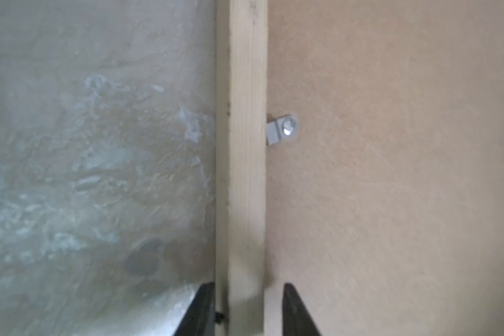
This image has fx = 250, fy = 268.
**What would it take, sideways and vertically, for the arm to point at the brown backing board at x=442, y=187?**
4.2 in to the right / 0.5 in up

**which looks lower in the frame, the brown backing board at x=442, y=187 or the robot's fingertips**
the robot's fingertips

